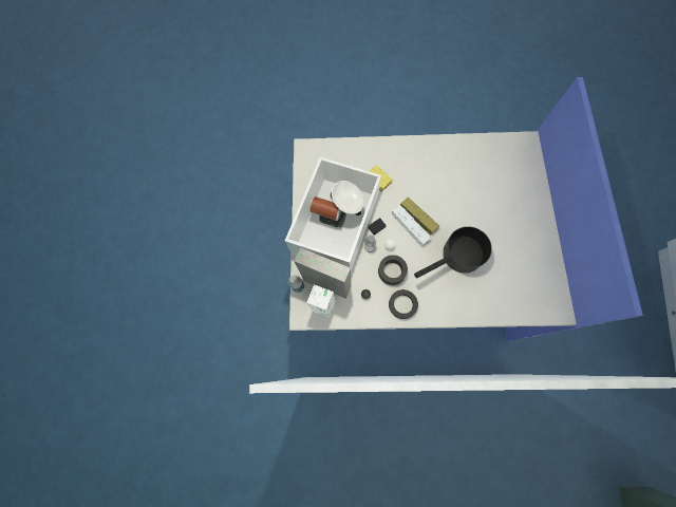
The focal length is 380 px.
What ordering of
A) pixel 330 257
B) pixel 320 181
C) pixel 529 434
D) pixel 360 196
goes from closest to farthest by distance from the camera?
pixel 330 257 < pixel 360 196 < pixel 320 181 < pixel 529 434

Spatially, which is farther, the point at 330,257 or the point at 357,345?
the point at 357,345

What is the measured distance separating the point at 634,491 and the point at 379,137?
208.6cm

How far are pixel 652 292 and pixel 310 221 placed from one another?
203.9 cm

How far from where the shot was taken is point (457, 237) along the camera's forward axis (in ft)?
5.206

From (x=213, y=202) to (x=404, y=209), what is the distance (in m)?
1.386

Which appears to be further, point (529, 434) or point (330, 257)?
point (529, 434)

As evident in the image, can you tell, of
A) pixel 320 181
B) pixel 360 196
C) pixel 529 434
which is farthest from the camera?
pixel 529 434

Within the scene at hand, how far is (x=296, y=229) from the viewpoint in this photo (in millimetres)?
1502

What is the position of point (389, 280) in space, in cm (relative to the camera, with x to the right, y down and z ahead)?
(20.3, 10.6, 149.8)

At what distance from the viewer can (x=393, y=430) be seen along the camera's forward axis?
2.014 metres

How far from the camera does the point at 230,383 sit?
2.113 m

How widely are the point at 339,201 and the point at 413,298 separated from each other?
0.483 m

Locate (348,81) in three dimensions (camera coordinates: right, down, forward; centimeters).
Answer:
(7.1, -122.1, 269.4)

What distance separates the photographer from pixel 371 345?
84.54 inches

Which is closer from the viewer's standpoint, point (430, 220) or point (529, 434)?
point (430, 220)

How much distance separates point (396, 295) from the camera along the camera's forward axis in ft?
4.932

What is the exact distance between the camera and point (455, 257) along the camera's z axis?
5.123 feet

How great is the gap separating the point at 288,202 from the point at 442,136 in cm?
107.4

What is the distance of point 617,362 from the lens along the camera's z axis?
6.806 feet

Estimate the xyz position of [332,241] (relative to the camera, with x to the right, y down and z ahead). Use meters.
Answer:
(-0.025, -0.051, 1.602)

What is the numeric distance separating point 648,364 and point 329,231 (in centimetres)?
191.9

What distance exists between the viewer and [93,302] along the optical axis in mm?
2280
